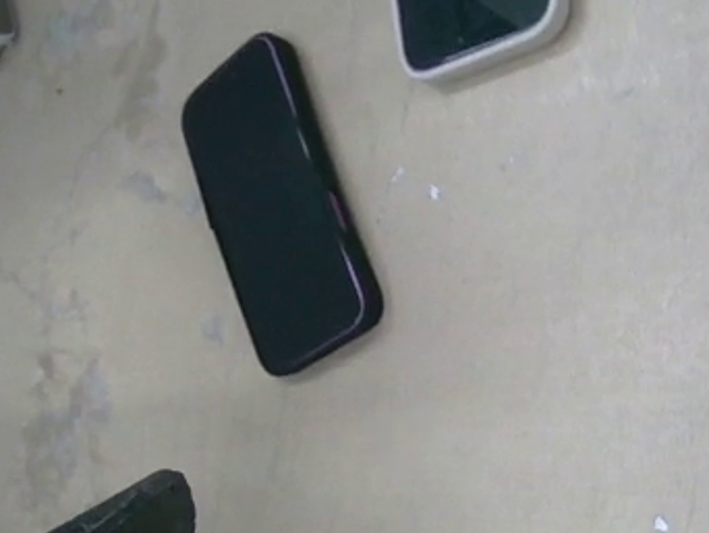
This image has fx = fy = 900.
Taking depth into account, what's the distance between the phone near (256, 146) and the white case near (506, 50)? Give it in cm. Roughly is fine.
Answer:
Roughly 14 centimetres in a straight line.
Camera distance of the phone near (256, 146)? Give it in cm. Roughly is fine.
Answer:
Roughly 42 centimetres.
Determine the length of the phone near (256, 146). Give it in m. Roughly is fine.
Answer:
Roughly 0.15 metres.
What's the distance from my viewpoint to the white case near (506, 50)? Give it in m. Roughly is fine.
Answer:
About 0.35 metres.
